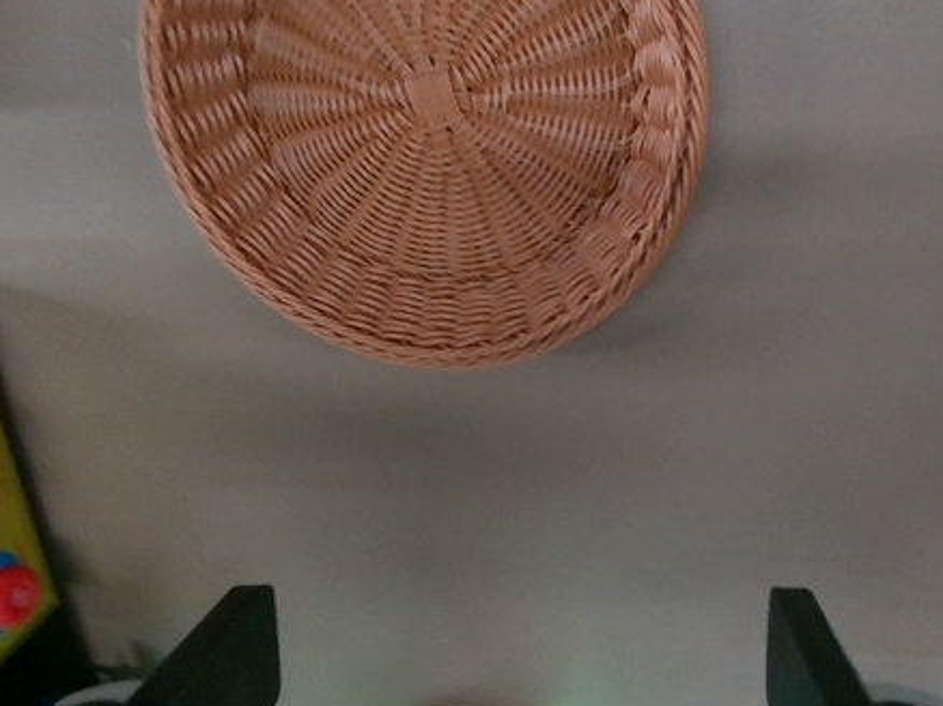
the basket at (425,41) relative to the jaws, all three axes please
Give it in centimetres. Left 7.6 cm, up 15.9 cm and forward 32.1 cm.
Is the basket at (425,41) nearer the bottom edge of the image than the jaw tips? No.
